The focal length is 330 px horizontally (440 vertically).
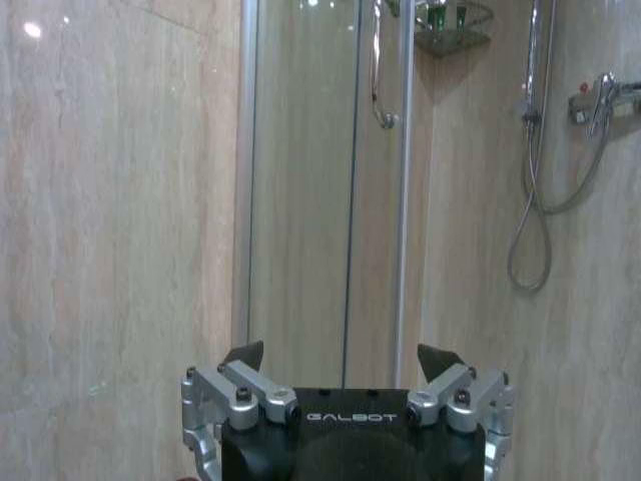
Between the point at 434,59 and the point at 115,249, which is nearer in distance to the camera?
the point at 115,249

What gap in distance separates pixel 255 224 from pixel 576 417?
1.031m

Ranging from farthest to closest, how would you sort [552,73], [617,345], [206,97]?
1. [552,73]
2. [617,345]
3. [206,97]

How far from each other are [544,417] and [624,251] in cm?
43.9

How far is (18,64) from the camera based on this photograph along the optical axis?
57.2cm

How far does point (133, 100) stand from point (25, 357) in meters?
0.417

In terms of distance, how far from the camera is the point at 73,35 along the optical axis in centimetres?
61.4

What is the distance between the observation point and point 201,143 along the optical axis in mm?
772

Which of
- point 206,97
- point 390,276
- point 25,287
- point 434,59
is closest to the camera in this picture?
point 390,276

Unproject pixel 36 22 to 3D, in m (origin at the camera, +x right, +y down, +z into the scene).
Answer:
(-0.510, -0.297, 0.583)

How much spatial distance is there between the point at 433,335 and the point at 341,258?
842mm

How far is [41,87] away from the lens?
591 millimetres

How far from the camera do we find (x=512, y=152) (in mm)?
1129

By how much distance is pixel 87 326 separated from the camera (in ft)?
2.148

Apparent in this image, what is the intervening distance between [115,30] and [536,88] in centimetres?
120.6

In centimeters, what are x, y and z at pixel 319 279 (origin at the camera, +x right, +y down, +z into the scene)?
(-0.7, 5.0, 64.6)

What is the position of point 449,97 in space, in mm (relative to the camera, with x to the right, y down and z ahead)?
(506, -446, 1310)

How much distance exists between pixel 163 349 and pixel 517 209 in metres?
1.121

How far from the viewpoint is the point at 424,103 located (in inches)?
51.72

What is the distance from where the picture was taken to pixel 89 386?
26.11 inches

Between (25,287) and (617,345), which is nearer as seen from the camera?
(25,287)

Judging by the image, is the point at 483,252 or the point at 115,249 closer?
the point at 115,249

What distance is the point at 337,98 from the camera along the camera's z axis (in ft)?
1.937
